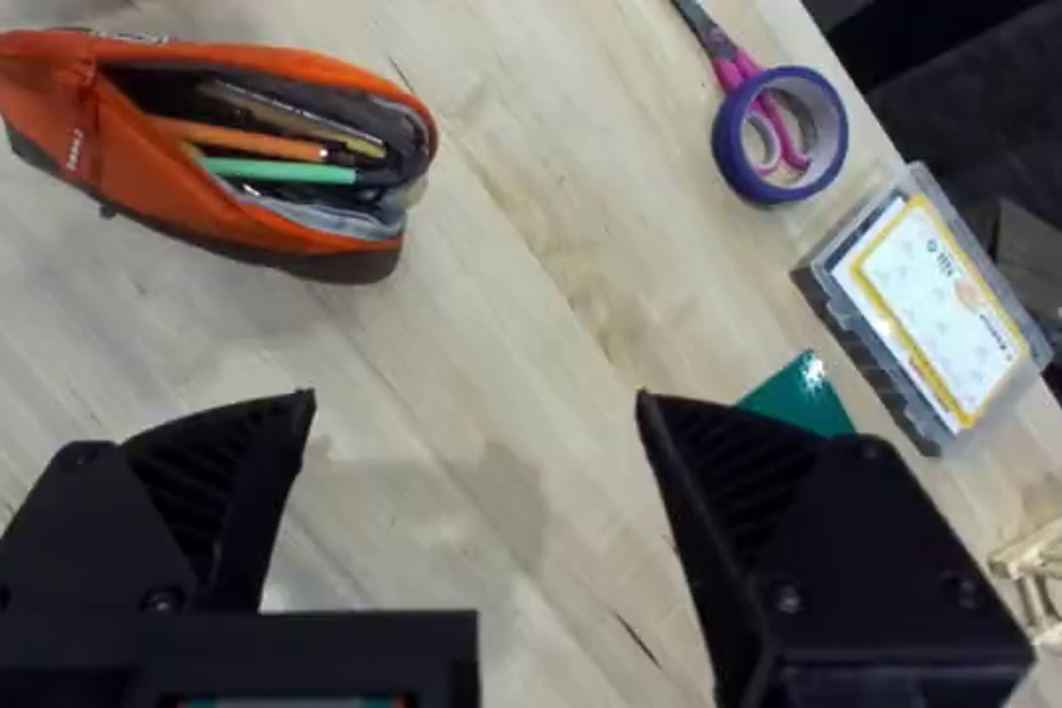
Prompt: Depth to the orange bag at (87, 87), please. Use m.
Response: Depth: 0.331 m.

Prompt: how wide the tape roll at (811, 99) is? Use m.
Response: Approximately 0.101 m.

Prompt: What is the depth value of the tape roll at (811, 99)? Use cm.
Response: The camera is 53.7 cm from the tape roll at (811, 99).

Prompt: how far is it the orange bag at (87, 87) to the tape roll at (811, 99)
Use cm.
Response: Roughly 48.3 cm in a straight line.

